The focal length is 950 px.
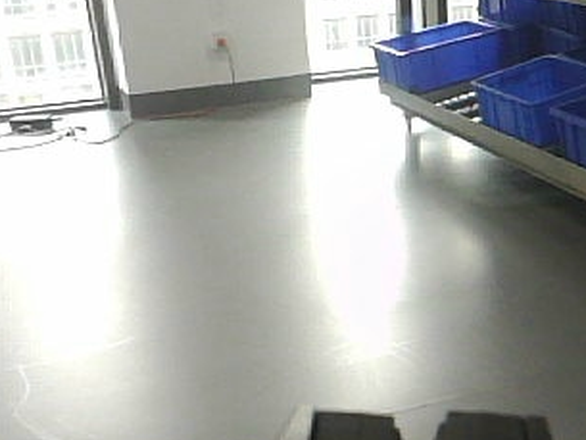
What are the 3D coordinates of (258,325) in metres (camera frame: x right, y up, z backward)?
(-0.082, -0.253, -2.282)

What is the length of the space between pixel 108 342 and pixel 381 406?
71.7cm

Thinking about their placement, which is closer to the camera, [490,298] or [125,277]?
[490,298]

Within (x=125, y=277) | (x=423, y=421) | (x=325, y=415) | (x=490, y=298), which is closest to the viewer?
(x=325, y=415)

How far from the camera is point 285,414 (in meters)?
1.88

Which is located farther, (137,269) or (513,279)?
(137,269)

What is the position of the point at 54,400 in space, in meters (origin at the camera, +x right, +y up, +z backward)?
(-0.491, -0.377, -2.028)

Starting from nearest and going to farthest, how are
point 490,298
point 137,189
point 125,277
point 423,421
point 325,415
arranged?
point 325,415 → point 423,421 → point 490,298 → point 125,277 → point 137,189

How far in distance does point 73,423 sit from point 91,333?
40.5cm

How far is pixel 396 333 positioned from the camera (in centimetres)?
217.4

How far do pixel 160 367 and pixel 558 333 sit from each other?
0.89 m

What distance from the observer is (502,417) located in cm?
11.3

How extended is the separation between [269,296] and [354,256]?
1.100 ft

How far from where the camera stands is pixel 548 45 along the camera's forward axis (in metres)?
3.33

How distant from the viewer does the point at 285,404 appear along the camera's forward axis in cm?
192.4

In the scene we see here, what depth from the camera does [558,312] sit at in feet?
7.17

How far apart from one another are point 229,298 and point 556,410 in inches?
37.17

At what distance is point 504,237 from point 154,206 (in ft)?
3.90

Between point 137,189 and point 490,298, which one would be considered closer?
point 490,298

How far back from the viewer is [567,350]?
6.606ft

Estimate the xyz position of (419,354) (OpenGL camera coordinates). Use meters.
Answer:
(0.279, -0.296, -2.068)

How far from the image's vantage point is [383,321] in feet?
7.34

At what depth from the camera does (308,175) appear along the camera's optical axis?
343.1cm
